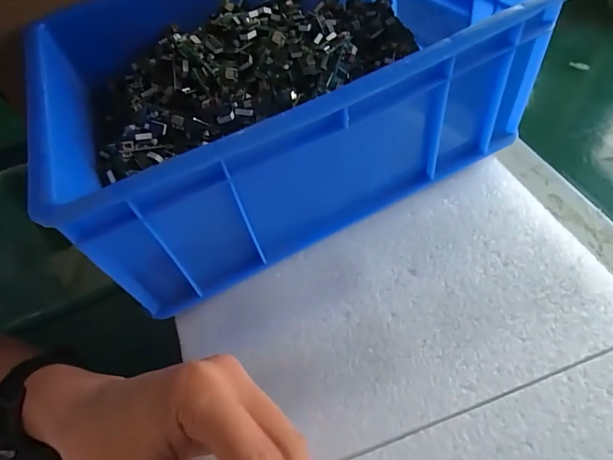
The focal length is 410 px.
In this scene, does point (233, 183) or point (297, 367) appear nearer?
point (233, 183)

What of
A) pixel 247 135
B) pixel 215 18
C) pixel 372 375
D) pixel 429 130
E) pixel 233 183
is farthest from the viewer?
pixel 215 18

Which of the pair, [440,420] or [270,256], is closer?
[440,420]

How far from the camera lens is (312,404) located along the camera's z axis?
0.246m

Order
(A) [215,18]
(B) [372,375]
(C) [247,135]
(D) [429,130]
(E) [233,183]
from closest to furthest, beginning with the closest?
(C) [247,135] → (E) [233,183] → (B) [372,375] → (D) [429,130] → (A) [215,18]

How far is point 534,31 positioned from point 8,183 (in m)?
1.157

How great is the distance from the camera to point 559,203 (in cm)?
34.2

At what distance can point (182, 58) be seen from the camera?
319 mm

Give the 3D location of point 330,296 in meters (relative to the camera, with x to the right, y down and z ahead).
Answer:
(0.016, 0.044, 0.283)

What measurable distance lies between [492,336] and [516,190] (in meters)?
0.119

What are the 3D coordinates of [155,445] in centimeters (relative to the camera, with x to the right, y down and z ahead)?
(-6.3, 8.9, 17.6)

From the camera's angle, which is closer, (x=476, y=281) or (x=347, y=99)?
(x=347, y=99)

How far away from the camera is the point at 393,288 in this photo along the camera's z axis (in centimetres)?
28.0

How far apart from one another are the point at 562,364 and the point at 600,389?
19 millimetres

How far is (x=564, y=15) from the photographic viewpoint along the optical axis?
1.623 ft

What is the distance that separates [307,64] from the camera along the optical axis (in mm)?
305

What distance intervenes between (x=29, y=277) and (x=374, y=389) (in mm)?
1052

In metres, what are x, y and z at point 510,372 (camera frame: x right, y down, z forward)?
(0.115, 0.079, 0.242)

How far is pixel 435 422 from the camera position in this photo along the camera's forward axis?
232 millimetres

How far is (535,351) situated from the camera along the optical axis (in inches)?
9.68

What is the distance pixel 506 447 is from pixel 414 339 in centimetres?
6.8

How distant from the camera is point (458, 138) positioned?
32.6cm

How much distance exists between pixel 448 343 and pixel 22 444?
10.25 inches
